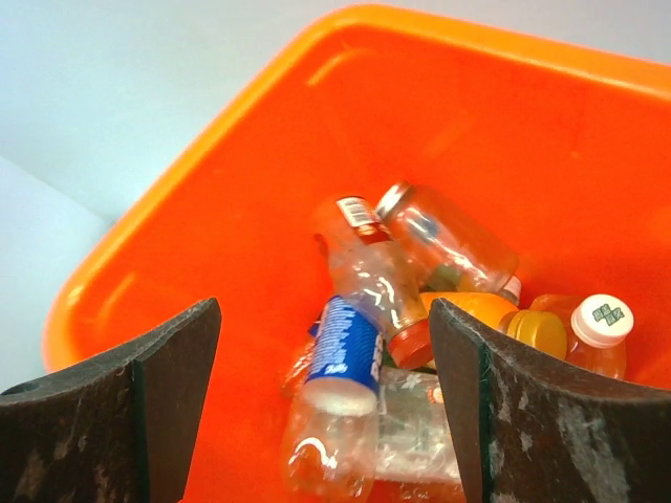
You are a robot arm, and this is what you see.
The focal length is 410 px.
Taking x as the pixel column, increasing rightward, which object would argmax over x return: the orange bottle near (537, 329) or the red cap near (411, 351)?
The orange bottle.
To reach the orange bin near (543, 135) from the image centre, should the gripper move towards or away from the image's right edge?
Towards.
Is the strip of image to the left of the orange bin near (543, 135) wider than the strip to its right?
Yes.
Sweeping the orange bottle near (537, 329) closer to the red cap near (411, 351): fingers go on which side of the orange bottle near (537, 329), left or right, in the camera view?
Right.
